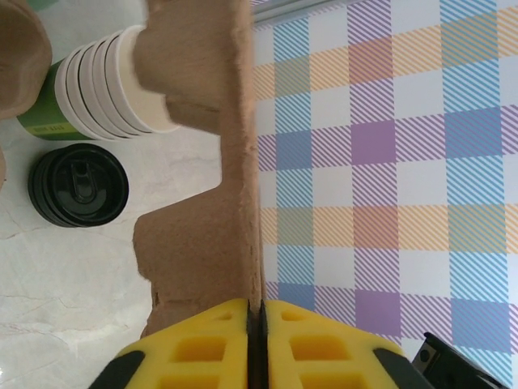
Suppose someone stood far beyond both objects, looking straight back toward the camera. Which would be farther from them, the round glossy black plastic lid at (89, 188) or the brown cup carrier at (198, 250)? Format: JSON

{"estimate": "the brown cup carrier"}

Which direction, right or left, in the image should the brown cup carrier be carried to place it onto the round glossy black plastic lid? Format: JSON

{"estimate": "left"}

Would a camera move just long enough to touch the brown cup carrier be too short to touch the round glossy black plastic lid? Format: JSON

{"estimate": "yes"}

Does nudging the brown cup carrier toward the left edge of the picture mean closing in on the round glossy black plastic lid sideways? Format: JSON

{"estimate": "yes"}

